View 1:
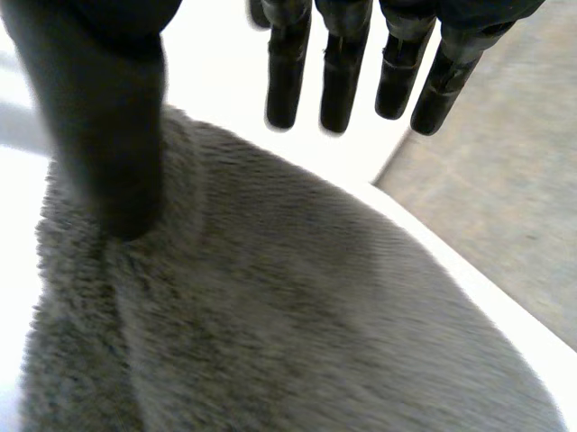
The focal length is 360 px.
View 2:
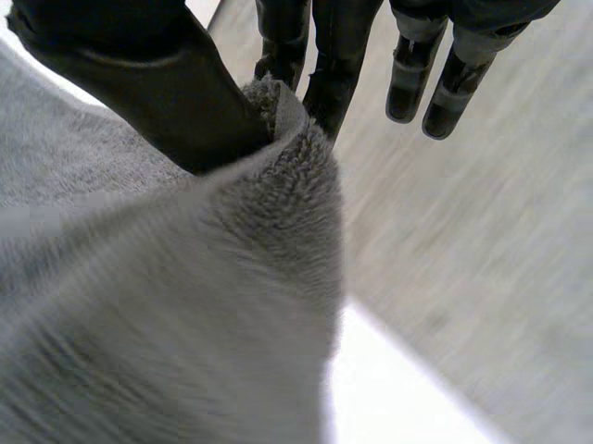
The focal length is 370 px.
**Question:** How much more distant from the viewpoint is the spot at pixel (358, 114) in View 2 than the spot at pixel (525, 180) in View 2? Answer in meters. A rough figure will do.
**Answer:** Roughly 0.15 meters.

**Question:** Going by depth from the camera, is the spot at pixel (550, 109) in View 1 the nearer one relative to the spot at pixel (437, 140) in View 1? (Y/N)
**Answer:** Y

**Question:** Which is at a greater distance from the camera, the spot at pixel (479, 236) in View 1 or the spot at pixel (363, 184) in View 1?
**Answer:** The spot at pixel (363, 184) in View 1.

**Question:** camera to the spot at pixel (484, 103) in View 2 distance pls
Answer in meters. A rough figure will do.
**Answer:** It's 0.53 meters away.

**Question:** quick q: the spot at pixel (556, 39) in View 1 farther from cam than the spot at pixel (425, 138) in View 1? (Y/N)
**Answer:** N

